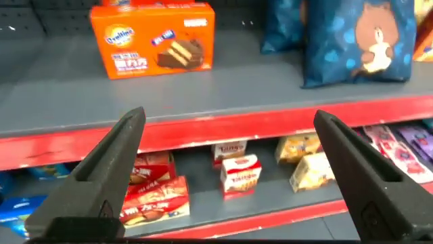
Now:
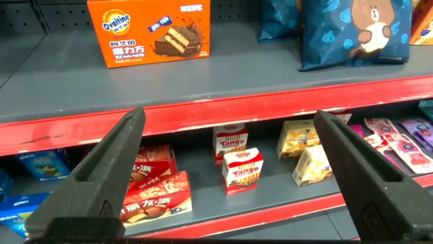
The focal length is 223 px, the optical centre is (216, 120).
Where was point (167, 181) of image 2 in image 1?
[166, 186]
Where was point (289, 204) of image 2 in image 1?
[286, 210]
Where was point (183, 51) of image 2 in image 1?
[185, 64]
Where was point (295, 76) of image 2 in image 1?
[297, 94]
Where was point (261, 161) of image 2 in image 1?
[259, 168]
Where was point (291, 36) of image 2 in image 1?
[294, 48]
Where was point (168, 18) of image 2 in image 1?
[171, 32]
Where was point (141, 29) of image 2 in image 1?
[144, 43]
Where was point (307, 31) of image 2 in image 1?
[310, 47]
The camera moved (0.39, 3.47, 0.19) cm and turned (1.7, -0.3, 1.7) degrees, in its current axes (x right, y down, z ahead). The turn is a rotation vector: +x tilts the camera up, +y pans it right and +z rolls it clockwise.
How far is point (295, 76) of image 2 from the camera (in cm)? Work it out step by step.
Same point in image 1: (297, 94)
Lens distortion: small
With the camera's turn undone = (297, 94) rotated by (-1.7, 0.3, -1.7) degrees = (297, 98)
Shift in y = 98 − 76 = 22 px
Pixels from centre = 98 − 120 = -22 px
Depth = (focal length × move down − pixels from centre × move ahead) / shift = (223 × 3.47 − (-22) × 0.19) / 22 = (773.81 − (-4.18)) / 22 = 777.99 / 22 = 35.4 cm
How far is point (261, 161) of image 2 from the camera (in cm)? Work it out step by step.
Same point in image 1: (259, 168)
Lens distortion: small
With the camera's turn undone = (259, 168) rotated by (-1.7, 0.3, -1.7) degrees = (262, 174)
Shift in y = 174 − 161 = 13 px
Pixels from centre = 174 − 120 = 54 px
Depth = (focal length × move down − pixels from centre × move ahead) / shift = (223 × 3.47 − 54 × 0.19) / 13 = (773.81 − 10.26) / 13 = 763.55 / 13 = 58.7 cm
